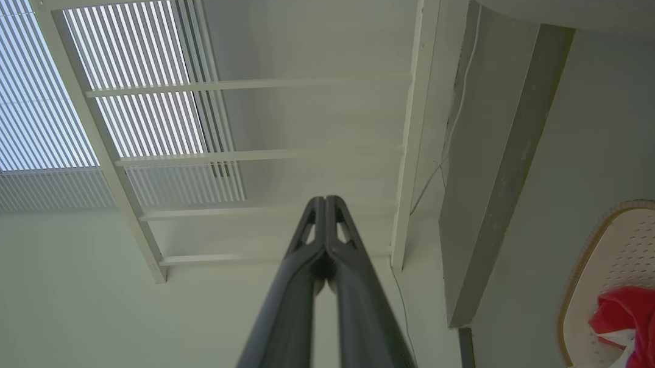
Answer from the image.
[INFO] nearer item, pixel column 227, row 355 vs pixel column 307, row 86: pixel column 307, row 86
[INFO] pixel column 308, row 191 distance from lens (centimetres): 112.7
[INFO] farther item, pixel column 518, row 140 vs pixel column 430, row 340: pixel column 430, row 340
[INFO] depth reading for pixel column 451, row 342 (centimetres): 101.8
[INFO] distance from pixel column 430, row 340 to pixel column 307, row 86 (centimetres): 91.3
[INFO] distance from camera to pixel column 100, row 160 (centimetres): 78.3
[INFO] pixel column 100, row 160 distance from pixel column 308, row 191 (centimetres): 65.7
